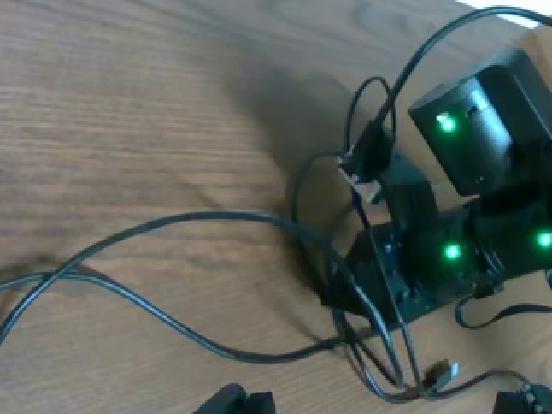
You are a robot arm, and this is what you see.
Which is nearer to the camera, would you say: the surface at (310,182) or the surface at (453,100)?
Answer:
The surface at (453,100)
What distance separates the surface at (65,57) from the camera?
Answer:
15.9 inches
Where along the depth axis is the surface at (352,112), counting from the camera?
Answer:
22.1 inches
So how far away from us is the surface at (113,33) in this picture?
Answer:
17.1 inches
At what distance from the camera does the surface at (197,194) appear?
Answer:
16.4 inches
